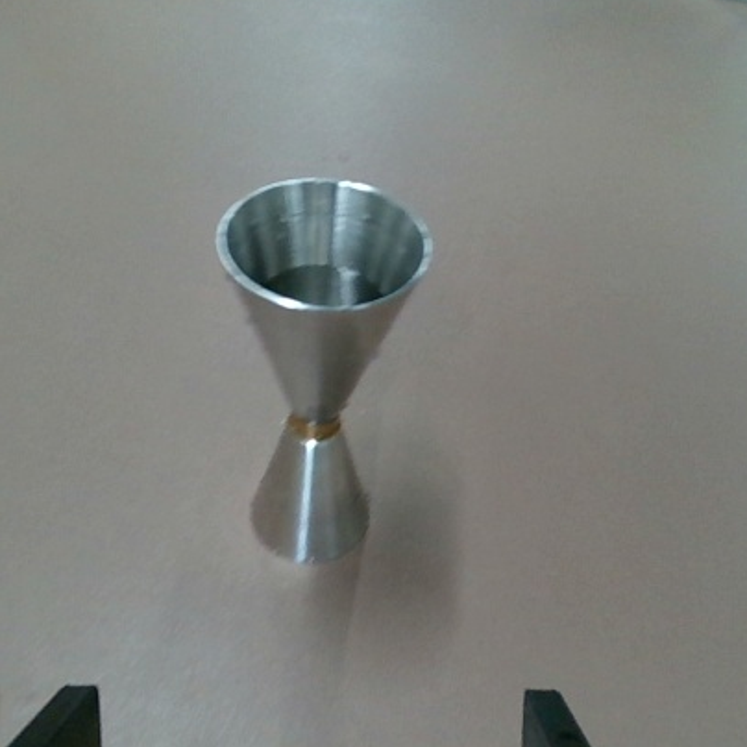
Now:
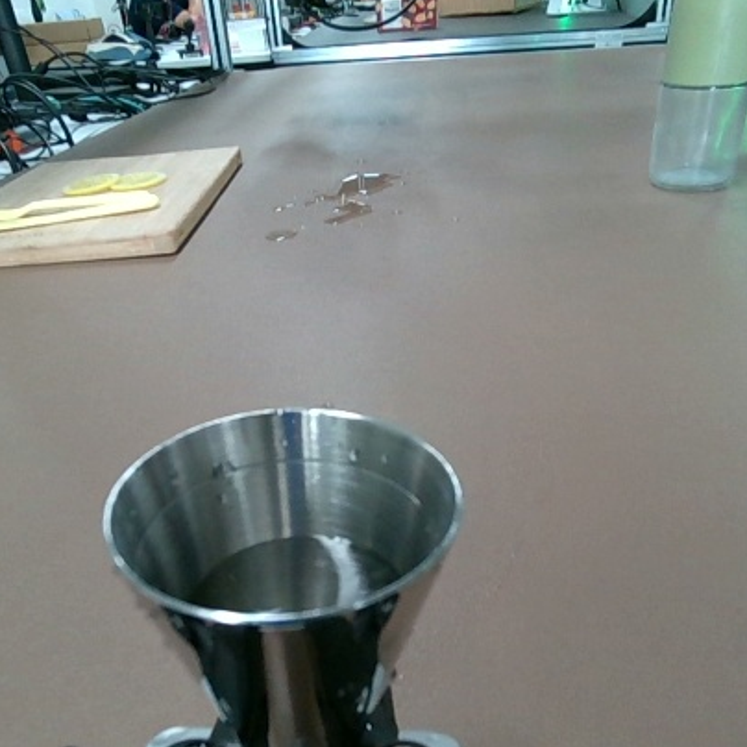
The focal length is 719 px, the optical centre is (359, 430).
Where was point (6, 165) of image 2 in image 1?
out of view
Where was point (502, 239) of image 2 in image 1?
[529, 17]
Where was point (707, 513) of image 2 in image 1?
[631, 303]
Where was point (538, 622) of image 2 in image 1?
[482, 357]
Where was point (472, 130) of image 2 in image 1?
out of view
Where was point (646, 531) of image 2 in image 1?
[580, 308]
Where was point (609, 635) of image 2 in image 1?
[531, 374]
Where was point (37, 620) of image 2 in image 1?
[95, 294]
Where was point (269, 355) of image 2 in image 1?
[291, 99]
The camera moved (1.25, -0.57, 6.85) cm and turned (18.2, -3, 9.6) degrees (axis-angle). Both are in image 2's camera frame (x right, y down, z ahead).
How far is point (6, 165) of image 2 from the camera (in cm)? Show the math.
In image 1: out of view, so can't triangulate
Depth ≈ 93.1 cm
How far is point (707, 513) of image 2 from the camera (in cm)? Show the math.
In image 1: (631, 303)
Lens distortion: small
With the camera's turn undone = (631, 303) rotated by (-18.2, 3, -9.6) degrees = (664, 485)
Shift in x = 664 - 707 = -43 px
Pixels from centre = 664 - 359 = 305 px
Depth = (focal length * move right - pixels from centre * move ahead) / shift = (719 * 1.25 - 305 * 6.85) / (-43) = (898.75 - 2089.25) / (-43) = -1190.5 / (-43) = 27.7 cm
